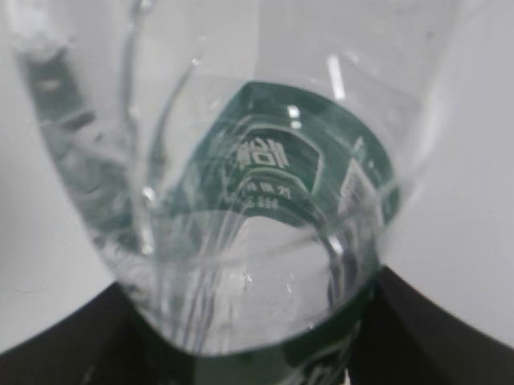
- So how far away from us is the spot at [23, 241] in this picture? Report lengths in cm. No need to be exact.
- Roughly 19 centimetres.
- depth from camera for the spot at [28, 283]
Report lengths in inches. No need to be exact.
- Roughly 8 inches.
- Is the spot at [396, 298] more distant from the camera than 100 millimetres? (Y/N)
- N.
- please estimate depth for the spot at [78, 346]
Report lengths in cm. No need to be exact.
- Roughly 7 centimetres.
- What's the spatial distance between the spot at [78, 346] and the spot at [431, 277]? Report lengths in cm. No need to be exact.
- Roughly 24 centimetres.
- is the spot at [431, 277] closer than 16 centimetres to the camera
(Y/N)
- N.
